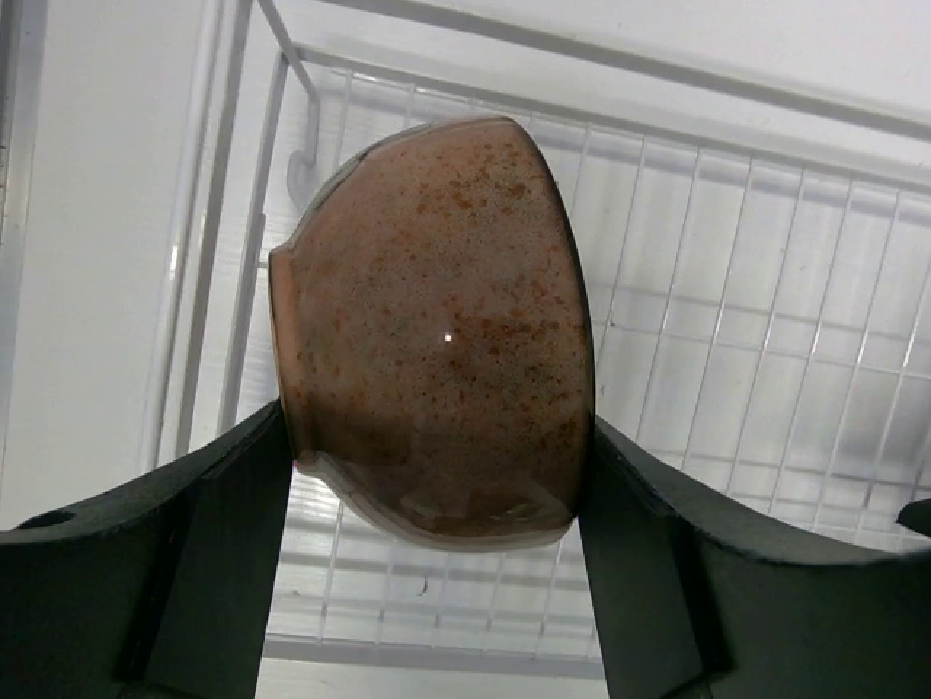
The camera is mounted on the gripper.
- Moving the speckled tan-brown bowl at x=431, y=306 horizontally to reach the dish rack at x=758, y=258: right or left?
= right
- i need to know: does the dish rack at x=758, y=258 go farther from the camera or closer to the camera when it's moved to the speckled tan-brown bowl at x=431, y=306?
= closer
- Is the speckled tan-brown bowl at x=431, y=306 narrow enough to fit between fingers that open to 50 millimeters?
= no
